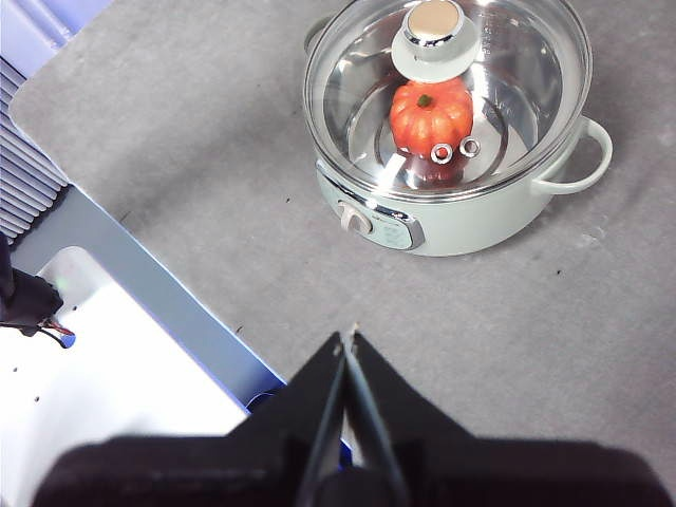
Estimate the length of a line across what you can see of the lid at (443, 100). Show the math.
Real size: about 23.3 cm
Endpoints: (304, 100), (584, 100)
Apparent size = 584 - 304 = 280 px
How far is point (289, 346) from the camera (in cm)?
49.3
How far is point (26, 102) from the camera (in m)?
0.710
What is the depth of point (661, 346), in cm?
42.3
